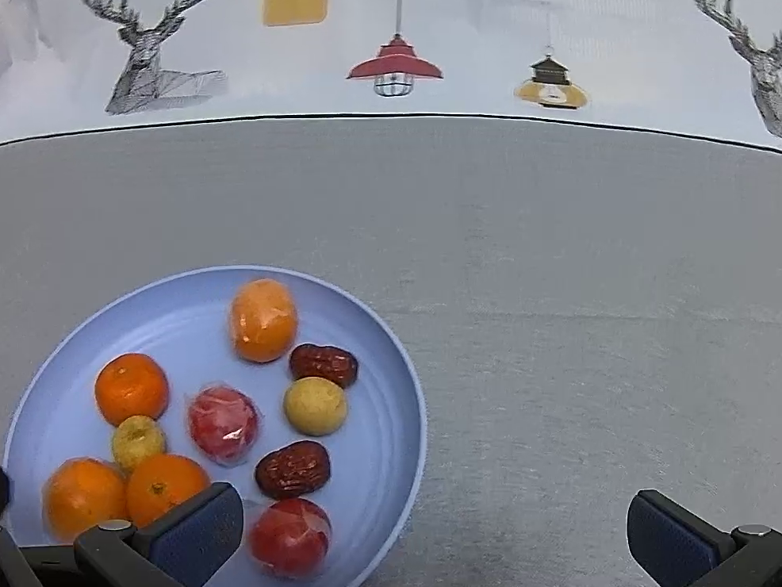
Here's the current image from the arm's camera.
### is the light blue plate seen at (174, 320) down or up from the red fruit seen at (223, 420) in the frame
Up.

### Going by the photo, to move the yellow round fruit seen at (315, 406) to where the light blue plate seen at (174, 320) is, would you go right or left?
Left.

### For the yellow round fruit seen at (315, 406) to end up at the orange fruit seen at (130, 388), does it shift right or left?
Left.

